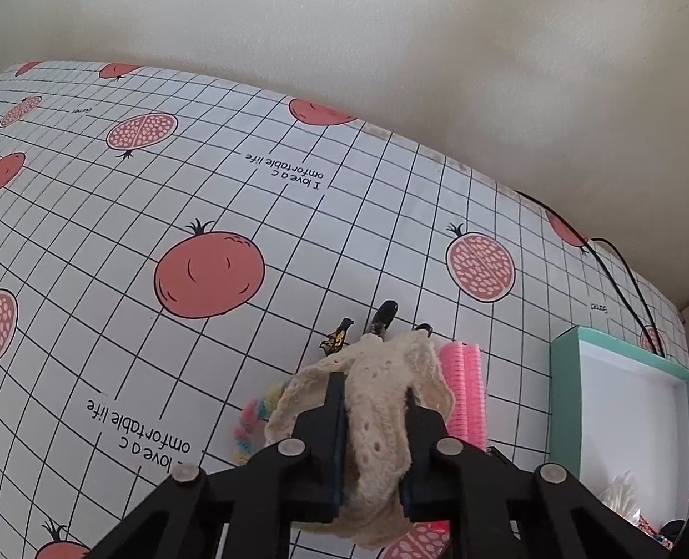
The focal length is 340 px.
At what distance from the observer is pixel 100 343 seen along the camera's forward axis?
159 millimetres

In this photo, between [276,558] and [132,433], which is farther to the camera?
[132,433]

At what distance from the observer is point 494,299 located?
23.9 centimetres

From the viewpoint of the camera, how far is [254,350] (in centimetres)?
18.1

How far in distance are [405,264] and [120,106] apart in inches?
13.07

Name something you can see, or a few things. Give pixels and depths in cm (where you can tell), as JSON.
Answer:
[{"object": "cream lace scrunchie", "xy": [377, 413]}, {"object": "small black-and-gold hair clip", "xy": [335, 338], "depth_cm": 18.0}, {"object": "white grid-print cloth", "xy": [144, 225], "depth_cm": 20.6}, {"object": "pastel scrunchie", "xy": [252, 425], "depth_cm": 15.2}]

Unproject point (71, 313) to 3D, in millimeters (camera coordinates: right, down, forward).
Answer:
(-172, 18, 162)

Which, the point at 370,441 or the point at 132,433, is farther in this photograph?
the point at 132,433

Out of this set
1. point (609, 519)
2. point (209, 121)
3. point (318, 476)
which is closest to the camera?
point (609, 519)

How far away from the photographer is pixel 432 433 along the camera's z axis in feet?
0.277

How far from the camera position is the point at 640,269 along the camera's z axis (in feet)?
1.245

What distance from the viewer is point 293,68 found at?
35.8cm

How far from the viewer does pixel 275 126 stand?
0.288 m

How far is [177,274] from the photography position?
19.4cm

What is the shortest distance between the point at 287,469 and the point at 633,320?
392 mm

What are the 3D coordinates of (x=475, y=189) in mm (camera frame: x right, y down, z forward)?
(124, -88, 303)

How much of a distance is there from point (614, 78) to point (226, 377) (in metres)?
0.441

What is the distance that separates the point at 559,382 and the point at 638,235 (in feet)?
1.086
